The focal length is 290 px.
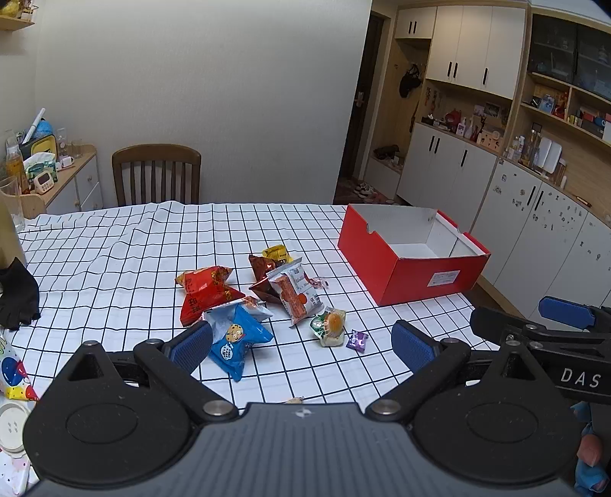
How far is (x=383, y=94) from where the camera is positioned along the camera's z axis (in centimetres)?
265.2

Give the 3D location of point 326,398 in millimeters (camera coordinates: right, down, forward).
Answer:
(29, 178, 324)

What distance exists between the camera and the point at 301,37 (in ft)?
3.342

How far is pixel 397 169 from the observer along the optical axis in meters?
2.662

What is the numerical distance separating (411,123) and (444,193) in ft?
2.795

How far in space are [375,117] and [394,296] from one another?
9.389 feet

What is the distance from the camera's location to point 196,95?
1.027m

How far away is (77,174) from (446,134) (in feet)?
8.101

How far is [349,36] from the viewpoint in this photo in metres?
1.072

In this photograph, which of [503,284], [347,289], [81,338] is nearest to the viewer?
[81,338]

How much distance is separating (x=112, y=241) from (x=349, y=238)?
20.00 inches

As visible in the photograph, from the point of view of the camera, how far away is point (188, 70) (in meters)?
0.949

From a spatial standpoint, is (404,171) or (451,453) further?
(404,171)

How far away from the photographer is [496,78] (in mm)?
1412

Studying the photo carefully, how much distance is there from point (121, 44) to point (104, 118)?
335 millimetres

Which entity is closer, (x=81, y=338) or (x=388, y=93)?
(x=81, y=338)

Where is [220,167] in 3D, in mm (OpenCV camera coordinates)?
(-387, -411, 1259)

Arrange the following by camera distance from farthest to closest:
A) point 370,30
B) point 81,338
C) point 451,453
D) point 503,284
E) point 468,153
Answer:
point 370,30, point 468,153, point 503,284, point 81,338, point 451,453

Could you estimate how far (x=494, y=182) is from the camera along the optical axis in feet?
5.447

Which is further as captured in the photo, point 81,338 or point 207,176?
point 207,176

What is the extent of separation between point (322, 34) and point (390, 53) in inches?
76.37

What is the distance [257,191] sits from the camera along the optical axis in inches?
55.15

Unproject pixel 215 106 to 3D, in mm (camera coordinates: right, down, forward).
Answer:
(-380, -653, 1089)
